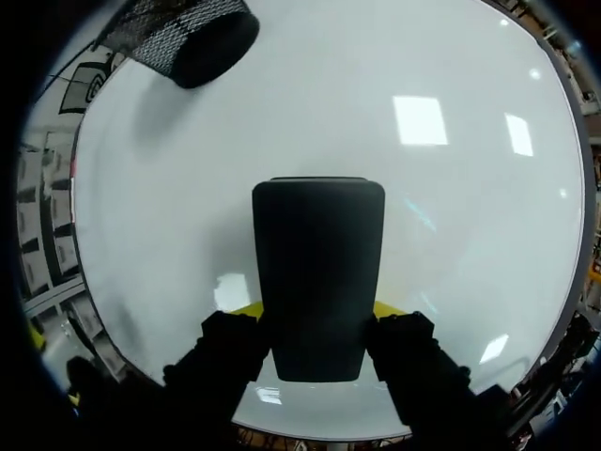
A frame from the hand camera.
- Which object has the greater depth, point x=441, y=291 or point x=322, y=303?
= point x=441, y=291
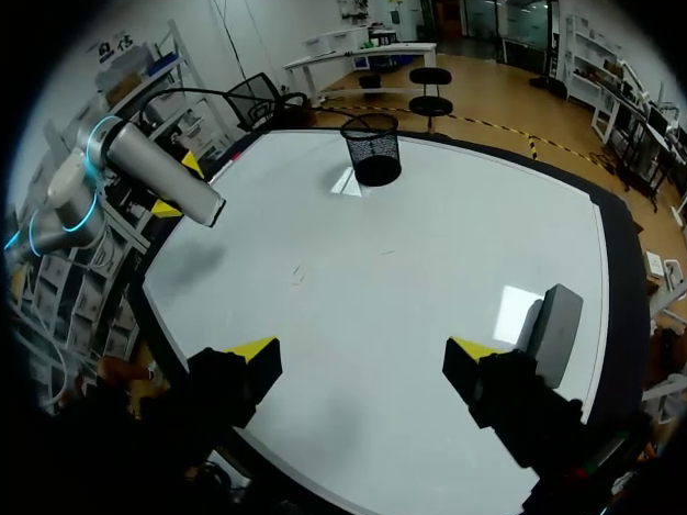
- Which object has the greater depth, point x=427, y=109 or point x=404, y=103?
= point x=404, y=103
